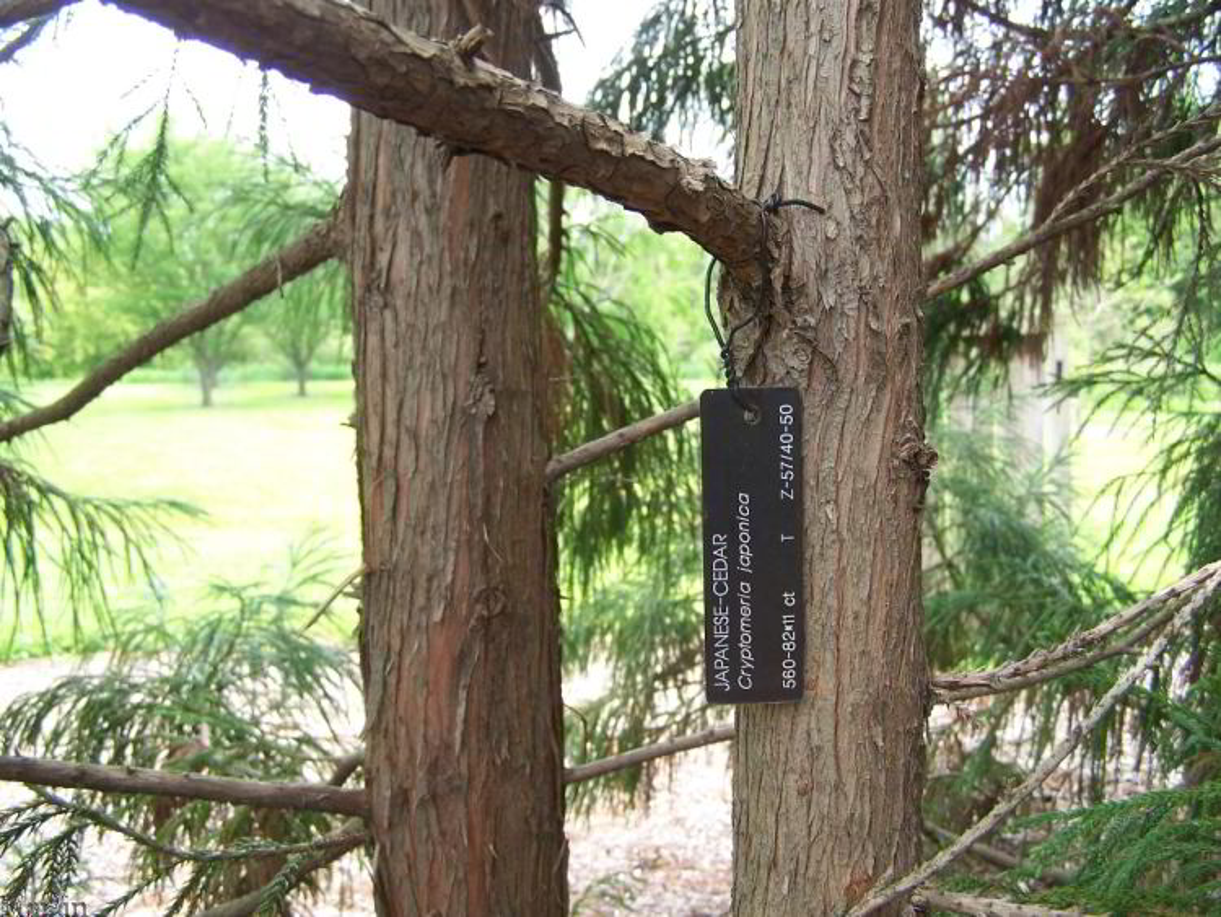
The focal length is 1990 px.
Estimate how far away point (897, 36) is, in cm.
66.2
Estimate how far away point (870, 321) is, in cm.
65.0
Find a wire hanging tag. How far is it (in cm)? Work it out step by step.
Location: (749, 523)
Edges: (754, 699), (764, 206)
Apparent size = √((764 - 754)² + (699 - 206)²) = 493 px
True size ≈ 16.2 cm
Distance = focal length · true size / apparent size = 1990 · 16.2 / 493 = 65.4 cm
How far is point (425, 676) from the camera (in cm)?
82.9
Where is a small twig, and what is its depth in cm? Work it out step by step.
Location: (621, 438)
Edges: (547, 471), (699, 404)
Apparent size = √((699 - 547)² + (471 - 404)²) = 166 px
True size ≈ 7.1 cm
Distance = focal length · true size / apparent size = 1990 · 7.1 / 166 = 85.1 cm
